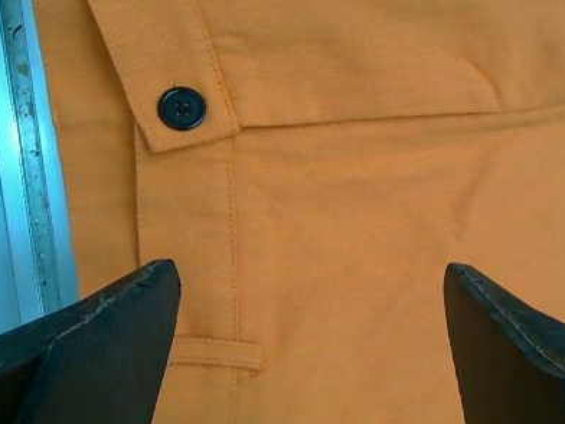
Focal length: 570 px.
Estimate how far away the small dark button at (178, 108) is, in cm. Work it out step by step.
Physical span ≈ 2.0 cm
Endpoints: (157, 108), (206, 108)
Apparent span = 206 − 157 = 49 px
Distance = focal length × physical span / apparent span = 570 × 2.0 / 49 = 23.3 cm
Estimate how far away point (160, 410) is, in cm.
24.0
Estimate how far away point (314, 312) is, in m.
0.269
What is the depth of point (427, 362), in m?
0.292
